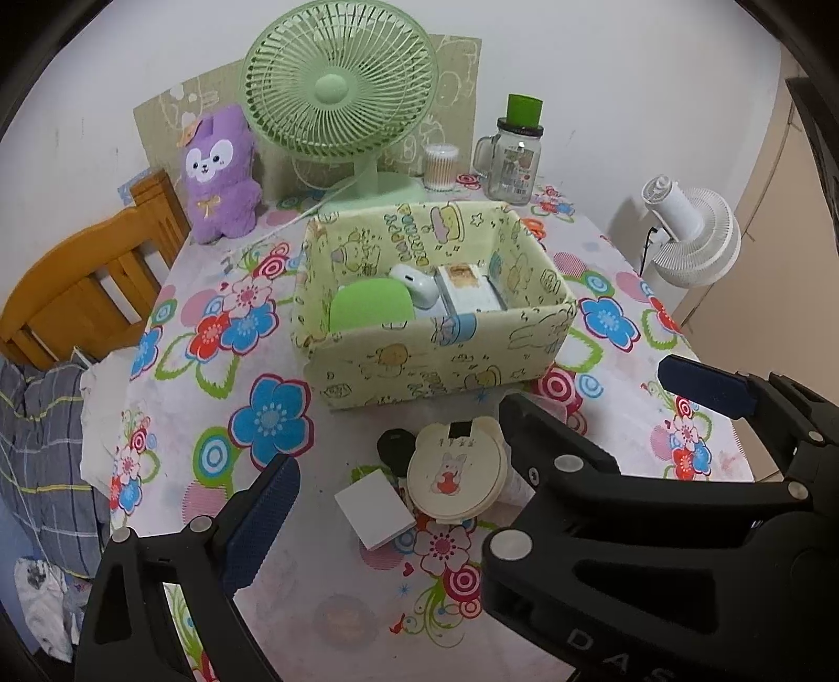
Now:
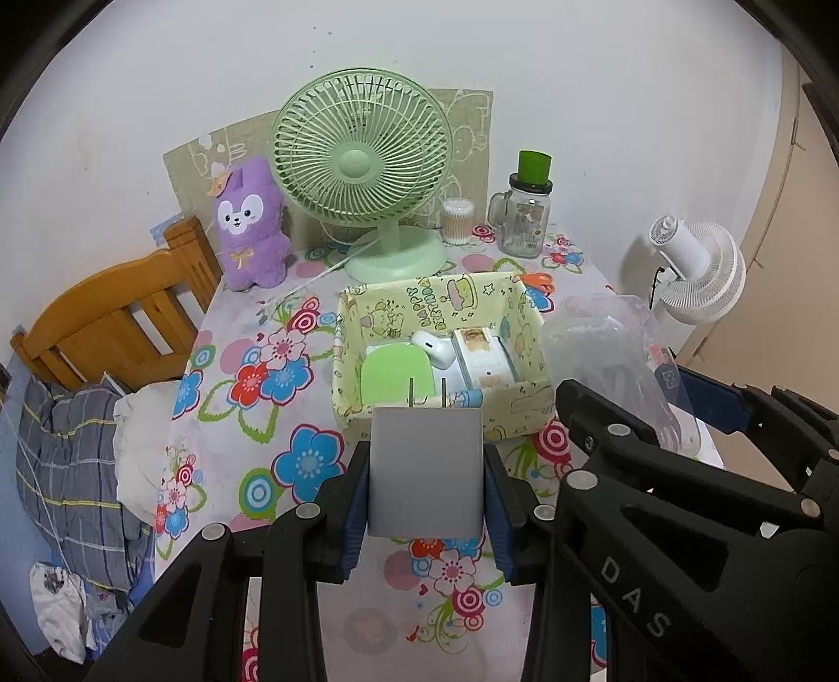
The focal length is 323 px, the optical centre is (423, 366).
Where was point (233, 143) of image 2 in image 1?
[205, 91]
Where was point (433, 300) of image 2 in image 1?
[415, 230]
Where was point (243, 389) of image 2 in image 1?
[202, 341]
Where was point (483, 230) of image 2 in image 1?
[468, 178]
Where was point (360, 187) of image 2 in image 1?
[336, 115]
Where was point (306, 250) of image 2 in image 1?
[278, 200]
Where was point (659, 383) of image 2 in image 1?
moved
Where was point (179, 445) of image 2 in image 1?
[134, 408]
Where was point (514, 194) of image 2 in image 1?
[502, 137]
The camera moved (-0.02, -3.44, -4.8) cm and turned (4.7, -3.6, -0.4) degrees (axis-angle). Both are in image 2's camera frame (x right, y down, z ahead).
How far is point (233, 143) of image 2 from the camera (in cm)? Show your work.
In image 1: (205, 91)
Lens distortion: too large to triangulate
Depth by eye ≈ 38.1 cm
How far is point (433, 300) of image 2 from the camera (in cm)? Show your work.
In image 1: (415, 230)
Lens distortion: too large to triangulate
Depth by eye ≈ 35.3 cm
